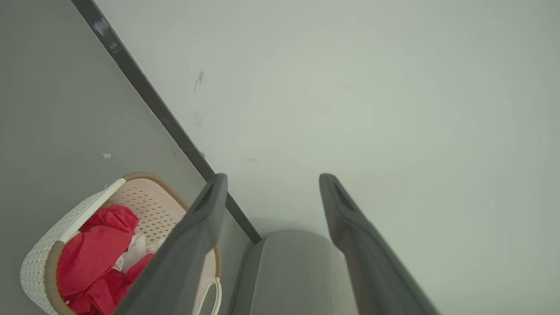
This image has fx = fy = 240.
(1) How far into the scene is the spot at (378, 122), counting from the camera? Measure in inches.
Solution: 20.3
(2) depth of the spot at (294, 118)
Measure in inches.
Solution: 22.3
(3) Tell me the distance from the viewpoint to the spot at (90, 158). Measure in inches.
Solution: 17.3
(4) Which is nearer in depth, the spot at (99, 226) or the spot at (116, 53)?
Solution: spot at (99, 226)
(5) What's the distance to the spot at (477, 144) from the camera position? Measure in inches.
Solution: 20.6
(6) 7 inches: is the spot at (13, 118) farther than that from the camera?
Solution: yes
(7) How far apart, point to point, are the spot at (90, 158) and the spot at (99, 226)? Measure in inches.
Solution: 7.3
